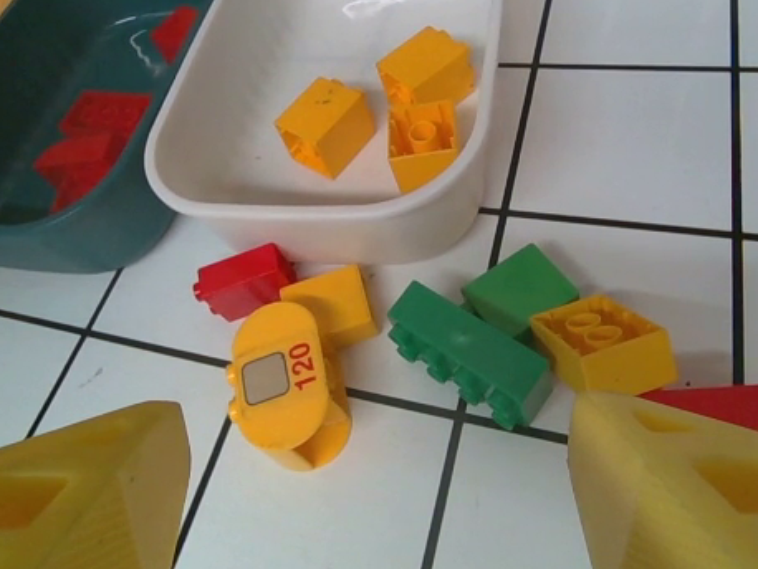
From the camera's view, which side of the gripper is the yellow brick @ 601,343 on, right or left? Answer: right
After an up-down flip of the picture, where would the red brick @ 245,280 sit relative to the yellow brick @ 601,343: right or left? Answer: left
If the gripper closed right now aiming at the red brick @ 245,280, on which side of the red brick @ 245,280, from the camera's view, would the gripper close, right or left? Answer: right
